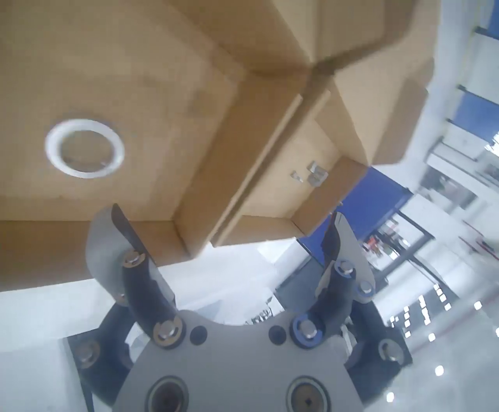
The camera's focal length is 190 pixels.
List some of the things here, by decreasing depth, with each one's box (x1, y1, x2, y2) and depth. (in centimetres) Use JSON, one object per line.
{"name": "small metal part", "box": [307, 161, 328, 187], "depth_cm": 39.3}
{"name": "cardboard box", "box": [0, 0, 439, 290], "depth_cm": 19.1}
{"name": "white ring", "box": [45, 119, 124, 179], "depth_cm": 12.0}
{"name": "small metal part", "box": [123, 250, 145, 268], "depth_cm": 7.6}
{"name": "small metal part", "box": [189, 326, 208, 346], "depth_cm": 5.8}
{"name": "small metal part", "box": [153, 316, 184, 347], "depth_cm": 5.6}

